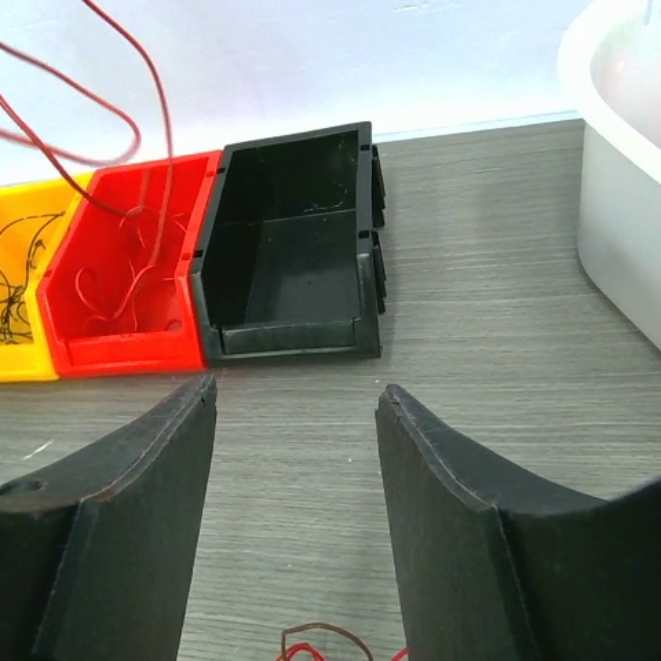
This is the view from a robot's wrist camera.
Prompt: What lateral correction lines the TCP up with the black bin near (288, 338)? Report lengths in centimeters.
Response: left: 0.8

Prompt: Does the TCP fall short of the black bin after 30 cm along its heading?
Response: nope

